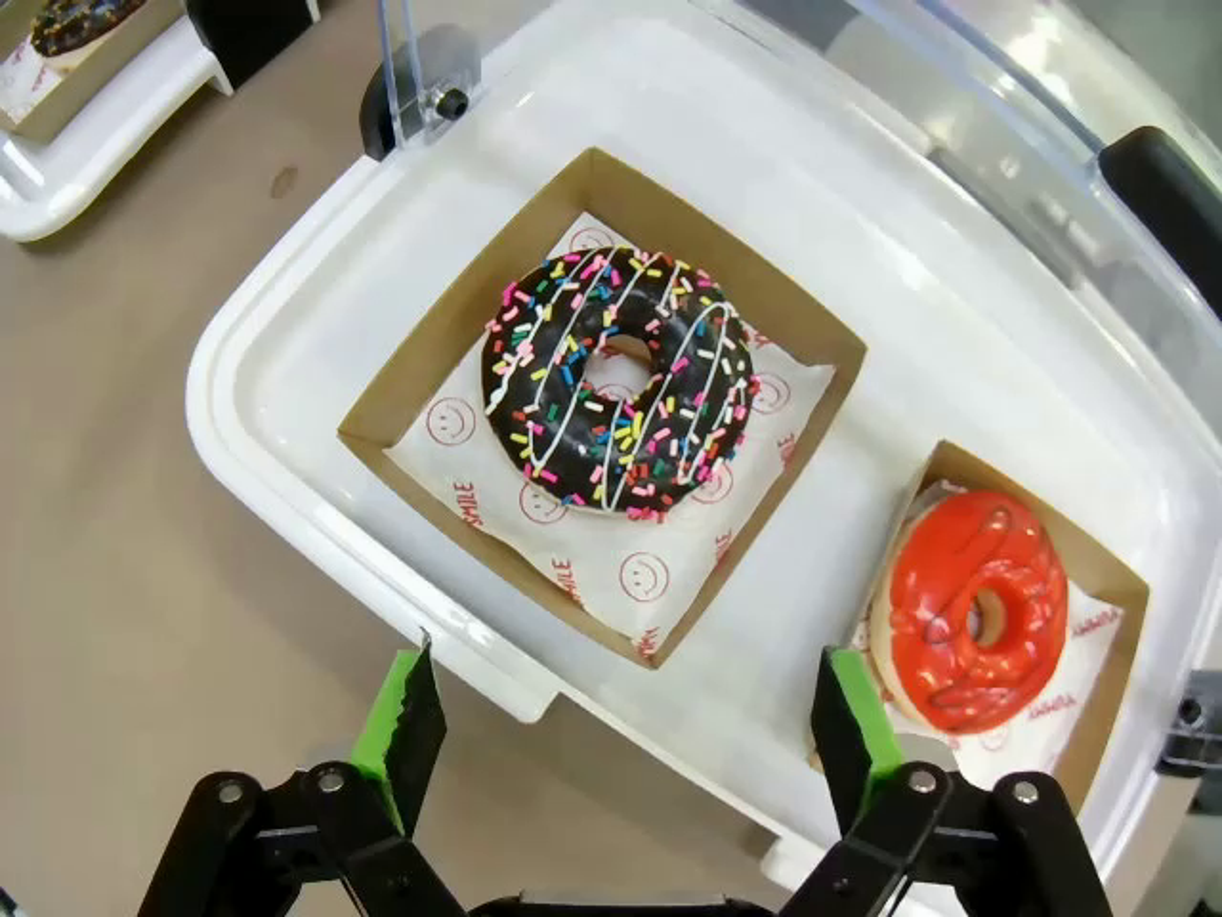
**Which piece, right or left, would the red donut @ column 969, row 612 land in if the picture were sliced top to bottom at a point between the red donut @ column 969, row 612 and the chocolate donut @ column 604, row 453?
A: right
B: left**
A

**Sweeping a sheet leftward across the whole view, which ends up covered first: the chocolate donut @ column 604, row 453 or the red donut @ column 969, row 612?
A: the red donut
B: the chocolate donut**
A

